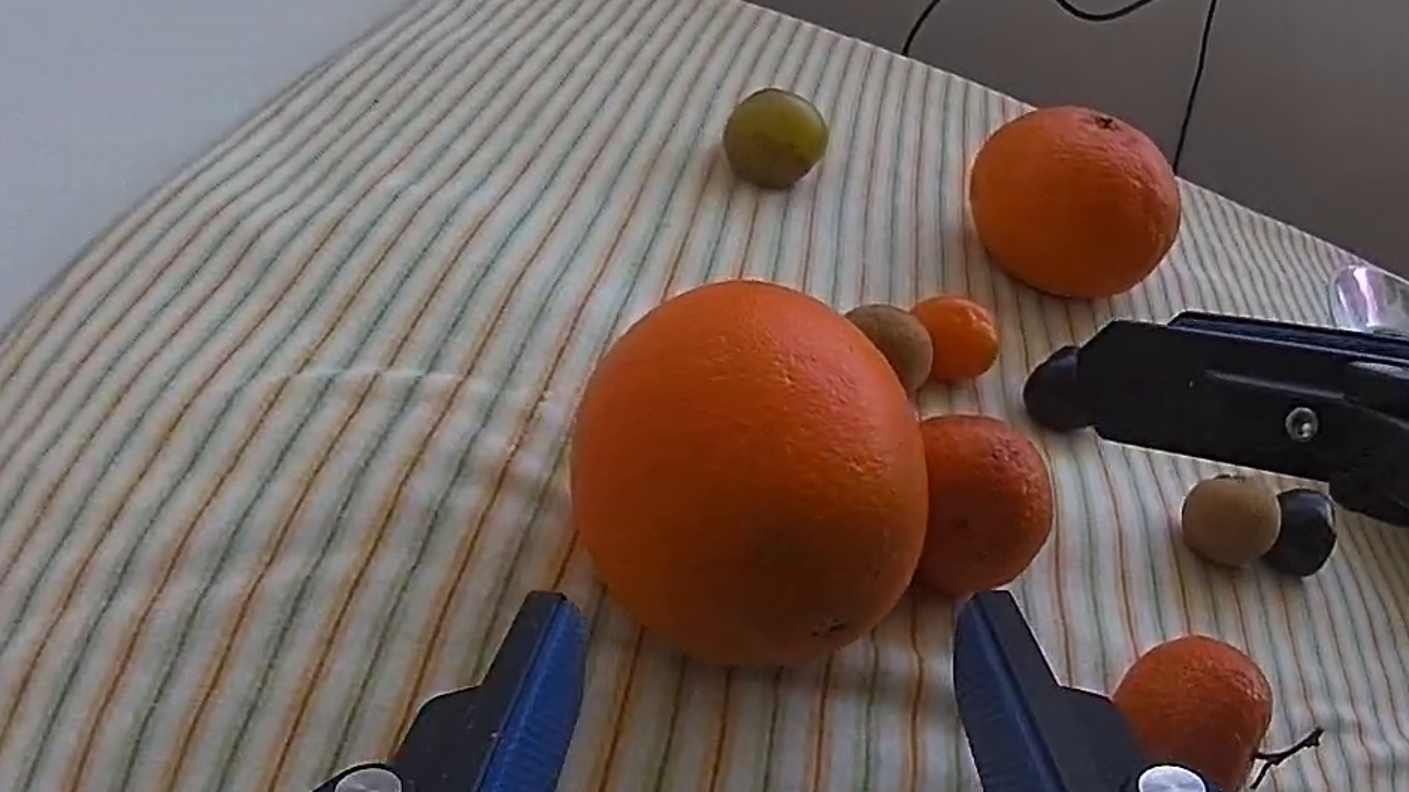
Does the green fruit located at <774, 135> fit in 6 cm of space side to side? Yes
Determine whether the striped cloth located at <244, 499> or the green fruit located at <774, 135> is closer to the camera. striped cloth
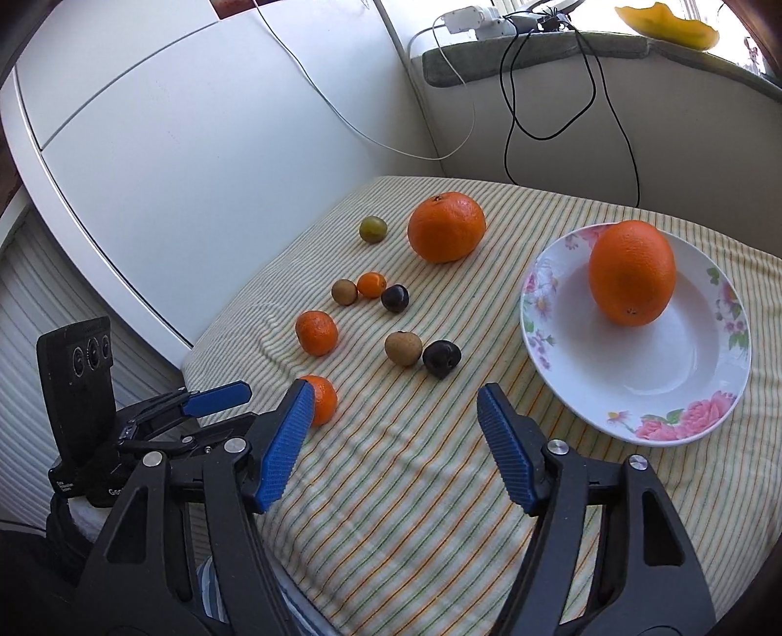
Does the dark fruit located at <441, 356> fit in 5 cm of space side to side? Yes
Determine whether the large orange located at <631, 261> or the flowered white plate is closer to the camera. large orange
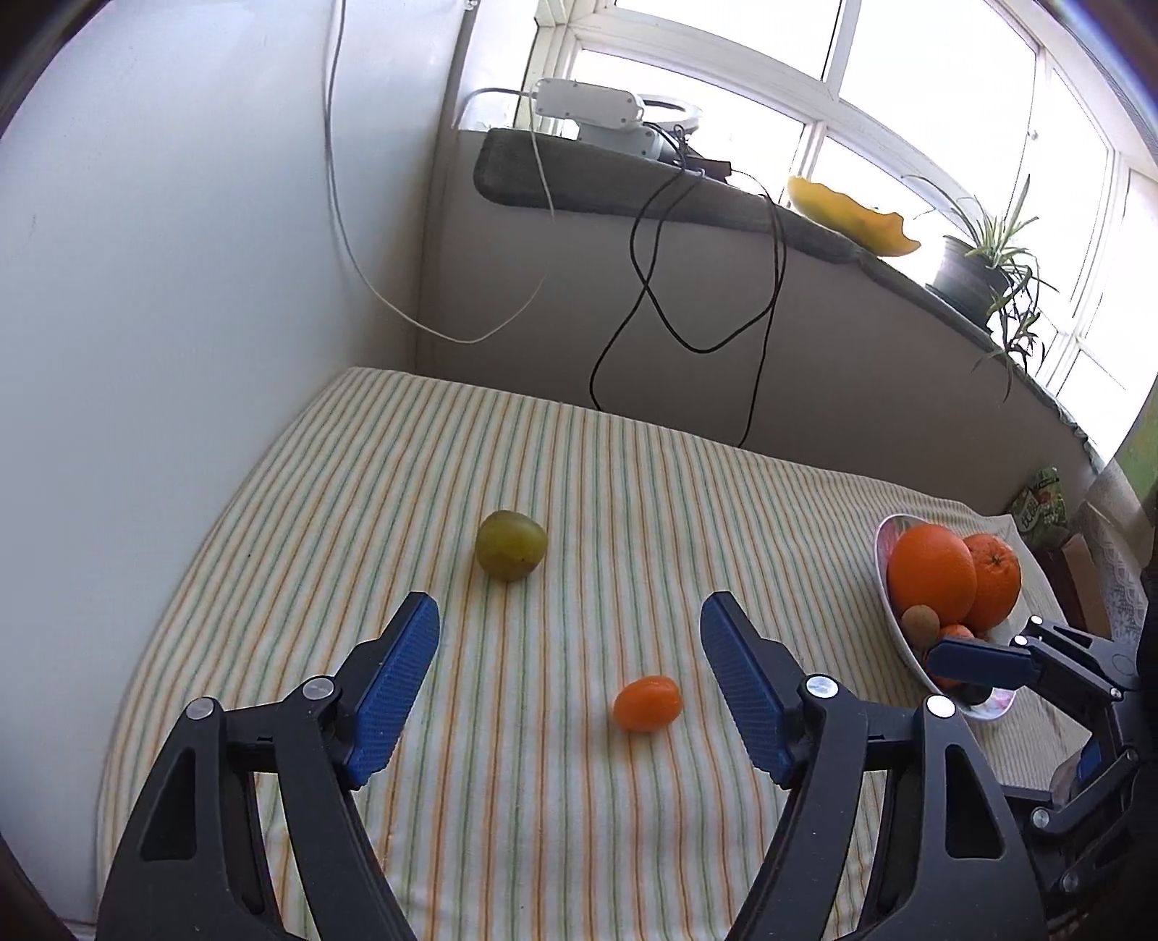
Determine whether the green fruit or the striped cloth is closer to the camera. striped cloth
